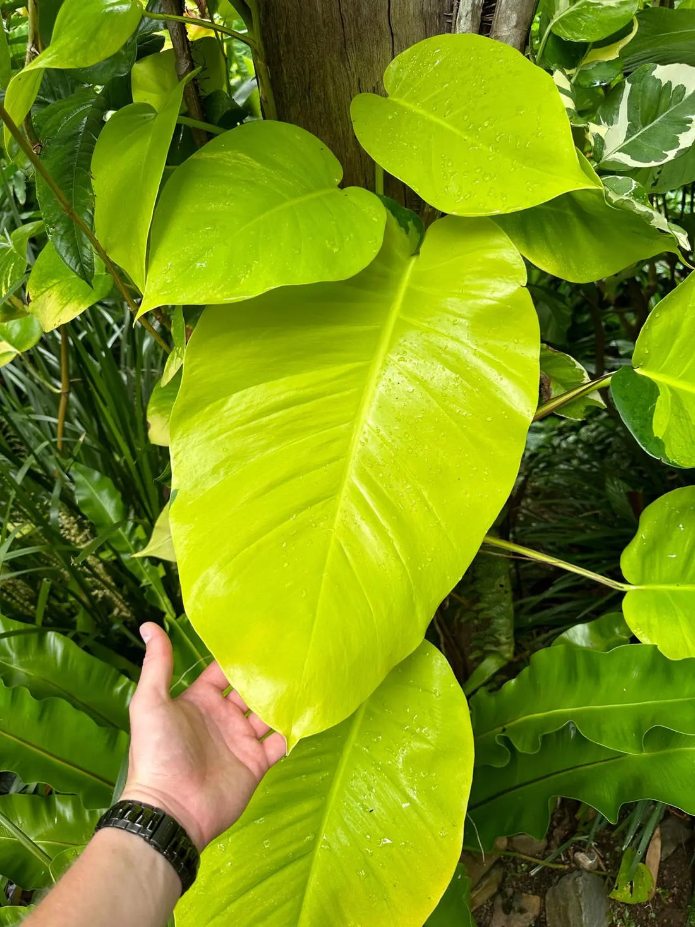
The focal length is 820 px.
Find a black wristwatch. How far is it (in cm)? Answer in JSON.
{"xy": [157, 835], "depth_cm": 55.6}
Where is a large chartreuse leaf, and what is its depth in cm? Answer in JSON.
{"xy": [347, 464], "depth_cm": 49.5}
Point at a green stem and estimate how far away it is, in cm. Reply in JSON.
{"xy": [555, 562], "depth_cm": 65.9}
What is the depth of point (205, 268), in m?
0.458
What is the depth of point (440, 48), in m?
0.526
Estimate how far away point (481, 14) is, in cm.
58.7
